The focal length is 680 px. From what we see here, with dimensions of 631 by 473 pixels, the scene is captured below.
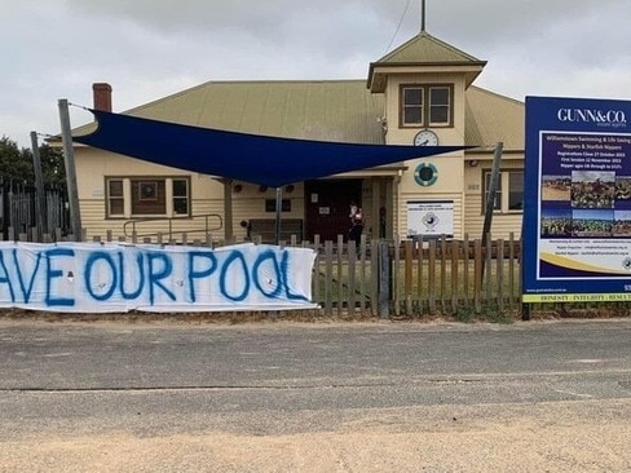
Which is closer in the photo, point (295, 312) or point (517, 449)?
point (517, 449)

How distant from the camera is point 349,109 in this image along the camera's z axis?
78.3 ft

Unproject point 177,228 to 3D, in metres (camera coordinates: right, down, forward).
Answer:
(-4.56, -0.28, 22.71)

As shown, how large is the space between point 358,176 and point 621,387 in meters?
14.9

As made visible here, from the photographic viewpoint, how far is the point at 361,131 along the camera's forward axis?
22.3 metres

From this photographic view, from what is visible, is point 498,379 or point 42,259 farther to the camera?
point 42,259

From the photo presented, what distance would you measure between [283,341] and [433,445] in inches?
163

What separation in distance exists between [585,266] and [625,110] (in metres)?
2.34

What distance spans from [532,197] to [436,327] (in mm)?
2318

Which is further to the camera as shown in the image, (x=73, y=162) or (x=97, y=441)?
(x=73, y=162)

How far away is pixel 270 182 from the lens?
1376cm

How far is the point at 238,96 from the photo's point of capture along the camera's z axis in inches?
975

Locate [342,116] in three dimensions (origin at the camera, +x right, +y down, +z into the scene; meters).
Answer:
(0.91, -4.10, 23.29)

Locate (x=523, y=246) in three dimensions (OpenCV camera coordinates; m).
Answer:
(2.99, 0.14, 9.70)

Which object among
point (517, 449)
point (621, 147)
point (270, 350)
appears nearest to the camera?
point (517, 449)

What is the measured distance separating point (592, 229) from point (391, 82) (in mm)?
10969

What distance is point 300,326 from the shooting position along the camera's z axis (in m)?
9.54

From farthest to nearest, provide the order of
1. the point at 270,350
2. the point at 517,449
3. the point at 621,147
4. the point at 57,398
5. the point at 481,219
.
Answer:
1. the point at 481,219
2. the point at 621,147
3. the point at 270,350
4. the point at 57,398
5. the point at 517,449

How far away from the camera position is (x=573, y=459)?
4181mm

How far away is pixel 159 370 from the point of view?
6859mm

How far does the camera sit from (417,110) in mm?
19773

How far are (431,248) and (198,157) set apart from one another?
4.46 metres

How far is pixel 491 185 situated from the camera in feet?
39.3
